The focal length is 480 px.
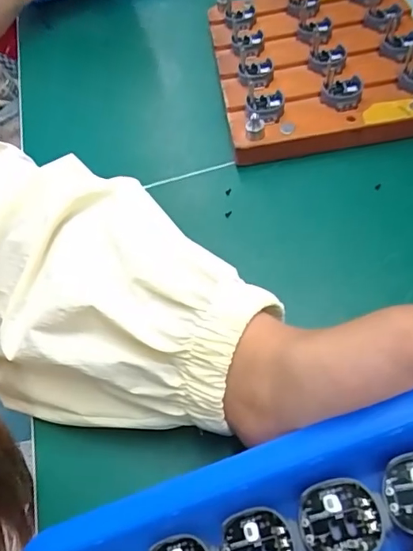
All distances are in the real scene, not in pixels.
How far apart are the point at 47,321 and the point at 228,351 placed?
0.08 meters

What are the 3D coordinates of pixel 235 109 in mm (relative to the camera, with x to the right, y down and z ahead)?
(20, -113, 338)

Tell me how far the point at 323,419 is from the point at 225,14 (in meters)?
0.36

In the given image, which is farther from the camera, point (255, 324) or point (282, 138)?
point (282, 138)

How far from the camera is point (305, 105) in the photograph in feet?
1.09

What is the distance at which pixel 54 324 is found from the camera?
0.20 m

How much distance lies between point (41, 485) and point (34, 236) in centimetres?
11.9

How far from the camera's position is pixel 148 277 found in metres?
0.20

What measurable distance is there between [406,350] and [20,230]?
17.9 cm

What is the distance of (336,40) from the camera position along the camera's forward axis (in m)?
0.37

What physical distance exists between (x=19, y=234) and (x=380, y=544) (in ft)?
0.65

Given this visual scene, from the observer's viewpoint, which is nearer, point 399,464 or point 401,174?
point 399,464

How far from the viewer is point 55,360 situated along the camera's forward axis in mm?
199

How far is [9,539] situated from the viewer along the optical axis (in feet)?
0.71

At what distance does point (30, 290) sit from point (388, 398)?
0.518 ft

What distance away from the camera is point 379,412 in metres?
0.16

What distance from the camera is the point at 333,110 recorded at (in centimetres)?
31.8

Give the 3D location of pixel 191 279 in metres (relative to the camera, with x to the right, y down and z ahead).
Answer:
(-0.006, 0.002, 0.196)

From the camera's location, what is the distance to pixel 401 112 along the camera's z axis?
1.008 ft

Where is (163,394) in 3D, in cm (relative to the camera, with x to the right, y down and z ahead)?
(-1.8, 4.9, 19.6)

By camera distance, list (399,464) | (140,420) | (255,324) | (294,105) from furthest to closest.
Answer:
1. (294,105)
2. (140,420)
3. (255,324)
4. (399,464)

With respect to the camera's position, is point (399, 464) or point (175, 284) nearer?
point (399, 464)

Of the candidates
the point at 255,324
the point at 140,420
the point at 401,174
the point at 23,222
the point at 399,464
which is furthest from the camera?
the point at 401,174
